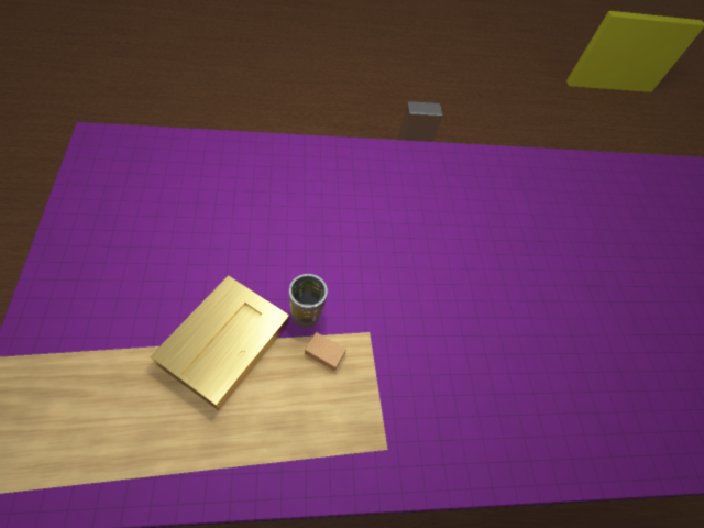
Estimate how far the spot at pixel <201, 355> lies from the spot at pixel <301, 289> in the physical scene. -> 196mm
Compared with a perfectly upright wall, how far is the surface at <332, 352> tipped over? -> 90°
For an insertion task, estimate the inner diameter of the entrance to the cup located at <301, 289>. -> 55mm
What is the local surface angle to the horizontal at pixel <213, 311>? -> 0°
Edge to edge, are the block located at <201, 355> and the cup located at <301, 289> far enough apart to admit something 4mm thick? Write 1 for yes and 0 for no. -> 1
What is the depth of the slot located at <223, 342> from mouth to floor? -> 8mm
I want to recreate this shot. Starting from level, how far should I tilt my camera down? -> 58°
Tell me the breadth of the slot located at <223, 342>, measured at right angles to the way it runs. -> 38mm
